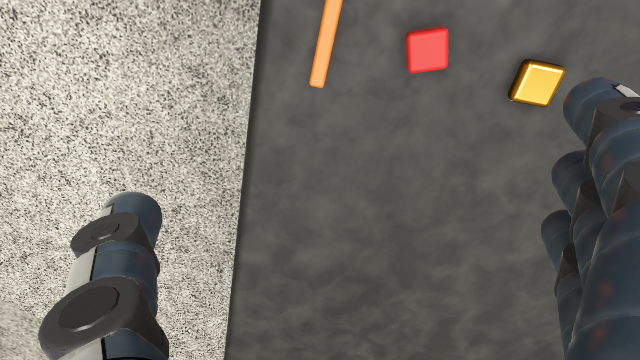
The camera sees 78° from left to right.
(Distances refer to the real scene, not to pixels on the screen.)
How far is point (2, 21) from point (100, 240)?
1.50 metres

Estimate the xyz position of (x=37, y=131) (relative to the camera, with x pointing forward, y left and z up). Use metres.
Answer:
(1.390, 0.996, 0.171)

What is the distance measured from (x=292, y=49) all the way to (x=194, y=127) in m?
0.99

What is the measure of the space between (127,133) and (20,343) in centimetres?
144.5

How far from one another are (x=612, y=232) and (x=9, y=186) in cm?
190.8

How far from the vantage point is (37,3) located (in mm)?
1175

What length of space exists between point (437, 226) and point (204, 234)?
121.6 centimetres

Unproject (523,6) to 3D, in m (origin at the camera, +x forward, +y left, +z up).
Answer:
(0.427, -0.220, 0.188)

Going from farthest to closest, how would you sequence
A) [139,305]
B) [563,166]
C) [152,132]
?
[152,132] → [563,166] → [139,305]

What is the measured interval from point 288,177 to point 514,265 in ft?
1.24

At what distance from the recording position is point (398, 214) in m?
0.57

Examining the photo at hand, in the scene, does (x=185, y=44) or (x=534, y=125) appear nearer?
(x=534, y=125)

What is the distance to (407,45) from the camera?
434 mm

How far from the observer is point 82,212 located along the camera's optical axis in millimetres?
1566

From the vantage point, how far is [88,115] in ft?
4.44

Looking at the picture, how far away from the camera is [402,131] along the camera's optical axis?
505mm

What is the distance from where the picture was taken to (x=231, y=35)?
47.35 inches

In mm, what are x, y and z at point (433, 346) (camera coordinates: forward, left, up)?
(717, -206, -303)

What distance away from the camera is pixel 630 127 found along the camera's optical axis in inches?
3.32

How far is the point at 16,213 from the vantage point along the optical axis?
1.58m

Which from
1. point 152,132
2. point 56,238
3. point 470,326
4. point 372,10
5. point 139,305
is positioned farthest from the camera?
point 56,238

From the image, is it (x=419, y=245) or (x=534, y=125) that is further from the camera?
(x=419, y=245)

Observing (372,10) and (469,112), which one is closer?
(372,10)
